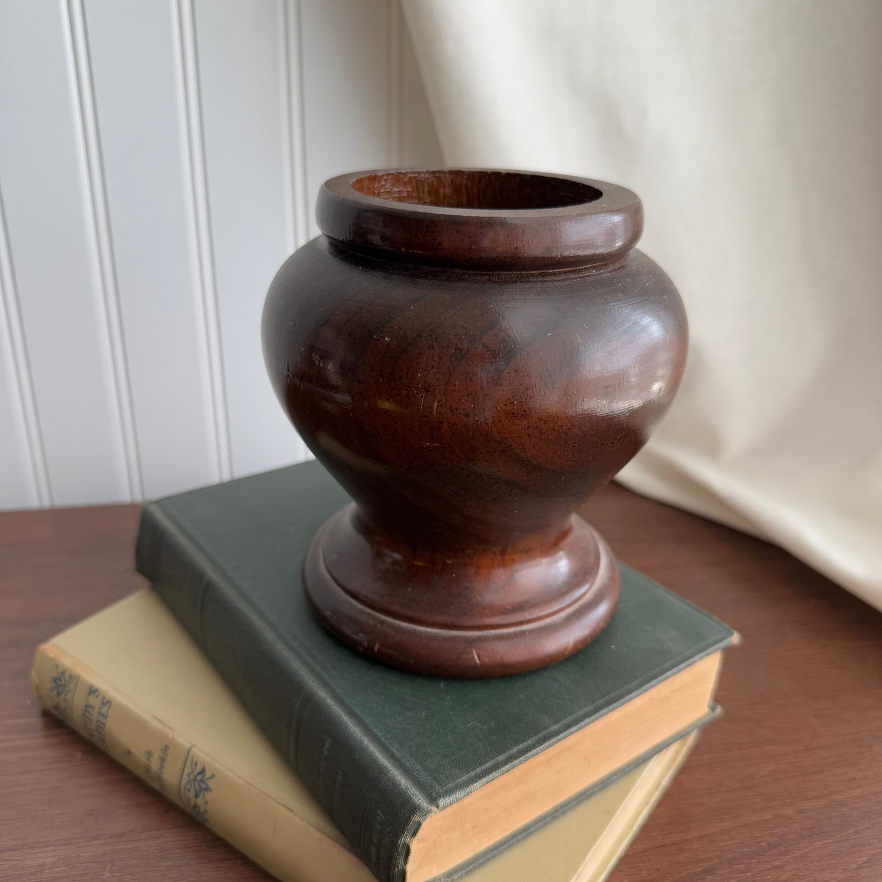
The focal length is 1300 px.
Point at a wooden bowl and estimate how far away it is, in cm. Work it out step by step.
Location: (471, 406)
Edges: (453, 674), (481, 169)
Span in pixels = √((481 - 453)² + (674 - 169)²) = 506 px
Actual span ≈ 14.5 cm
Distance = focal length · actual span / span in pixels = 1300 · 14.5 / 506 = 37.3 cm
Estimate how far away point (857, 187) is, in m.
0.506
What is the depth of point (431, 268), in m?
0.369
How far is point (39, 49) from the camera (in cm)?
50.7
